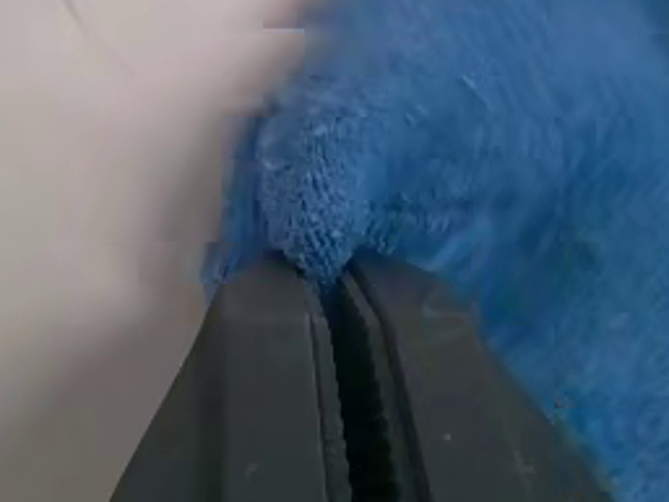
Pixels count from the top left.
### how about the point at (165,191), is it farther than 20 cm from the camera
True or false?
false

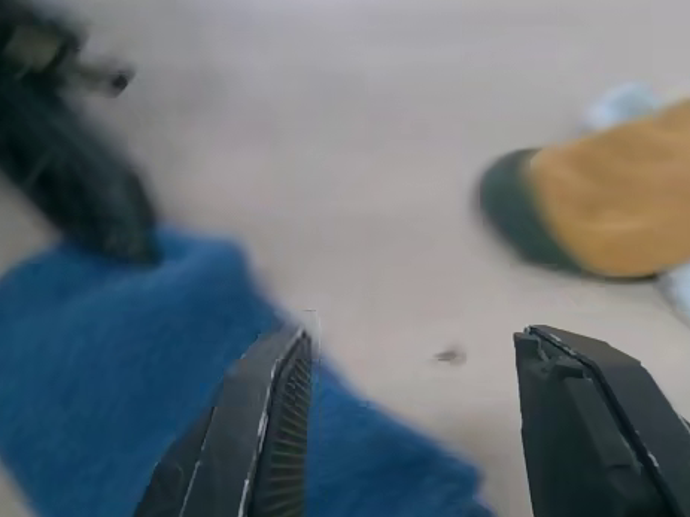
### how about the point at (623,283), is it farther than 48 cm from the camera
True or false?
false

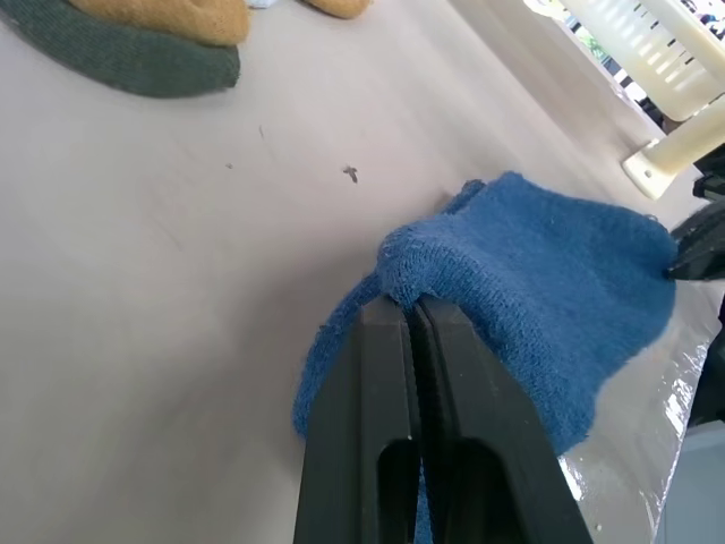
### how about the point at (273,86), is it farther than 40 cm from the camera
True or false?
false

